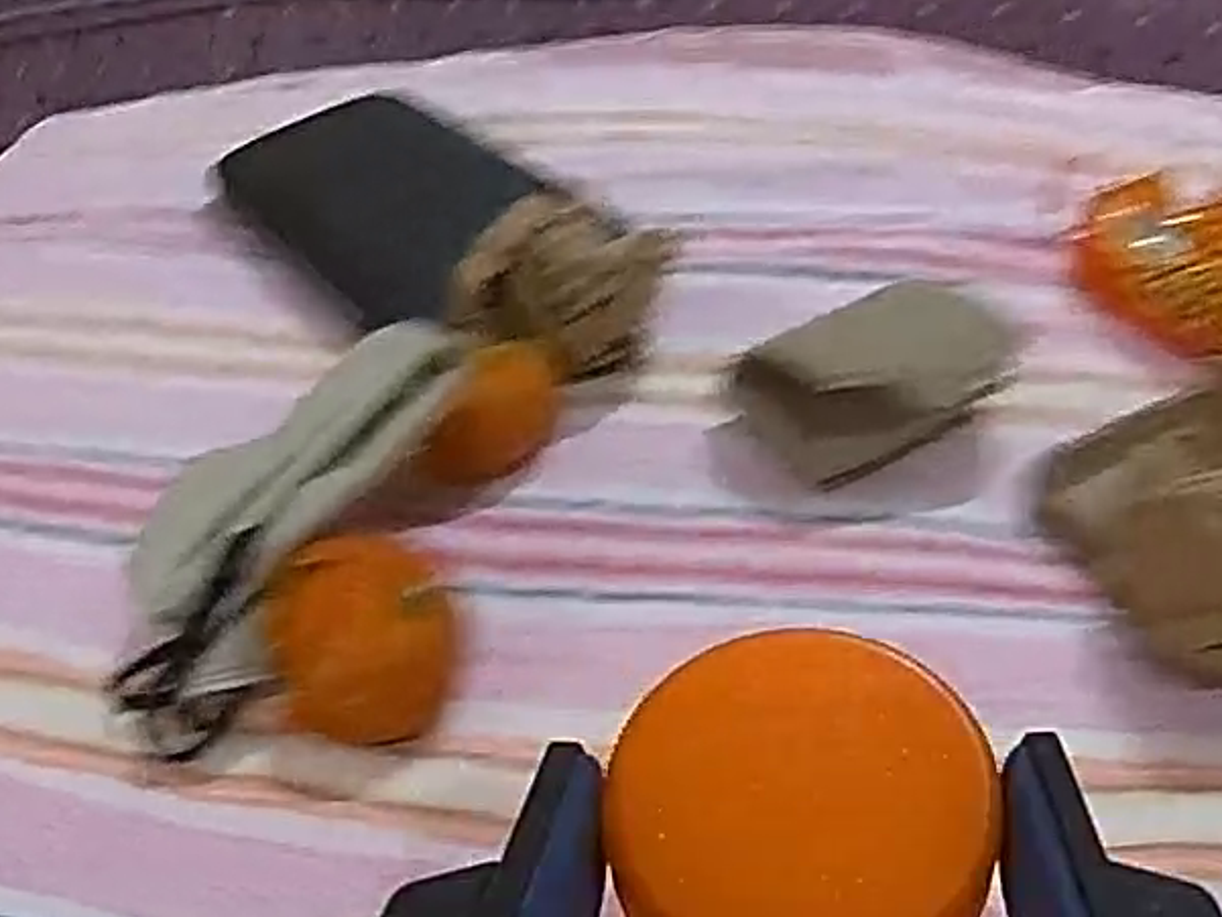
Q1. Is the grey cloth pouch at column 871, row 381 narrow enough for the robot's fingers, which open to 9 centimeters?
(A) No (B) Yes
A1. (B) Yes

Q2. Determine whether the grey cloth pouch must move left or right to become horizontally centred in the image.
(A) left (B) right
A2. (A) left

